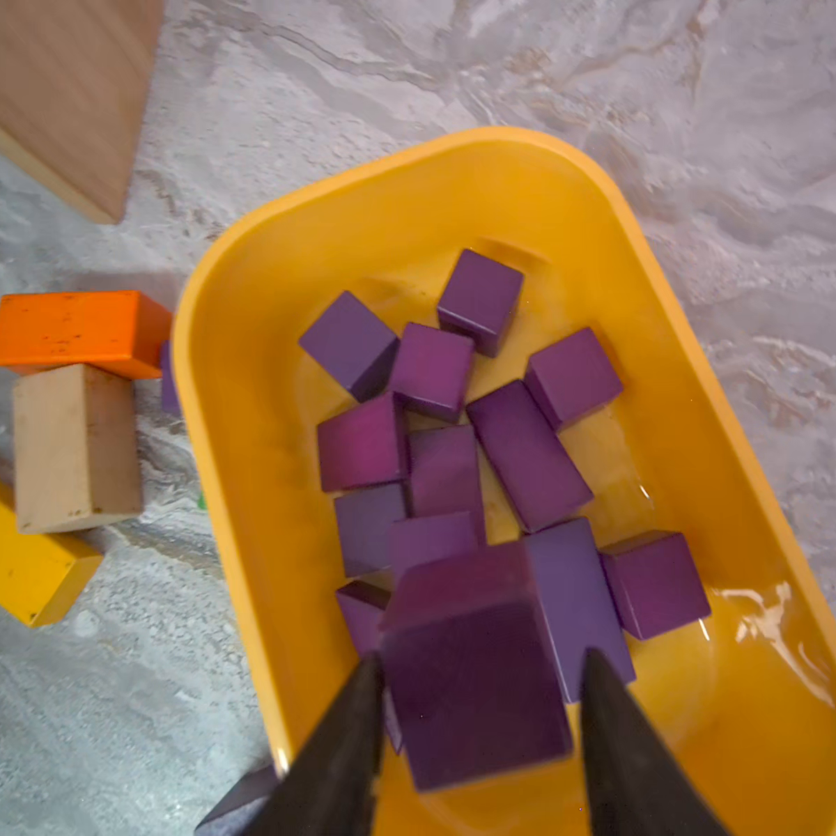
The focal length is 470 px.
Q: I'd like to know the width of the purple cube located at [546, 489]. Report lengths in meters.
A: Roughly 0.029 meters.
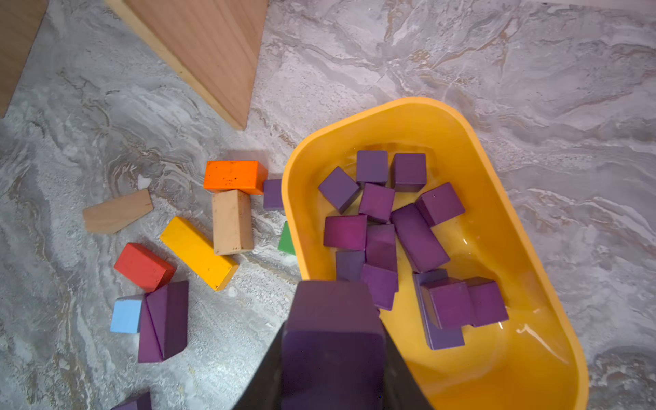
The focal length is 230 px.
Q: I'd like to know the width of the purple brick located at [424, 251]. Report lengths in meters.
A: Roughly 0.030 meters.
